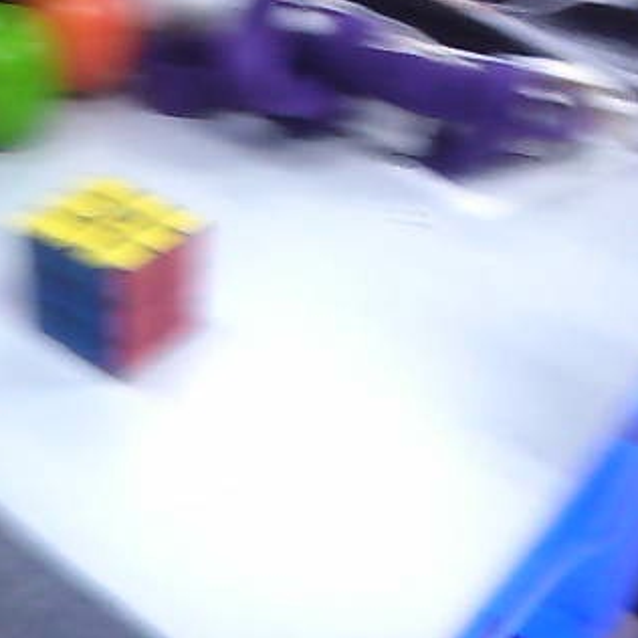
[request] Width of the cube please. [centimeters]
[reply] 6.9 centimetres, roughly.
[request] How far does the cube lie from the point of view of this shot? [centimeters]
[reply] About 36.8 centimetres from the camera.
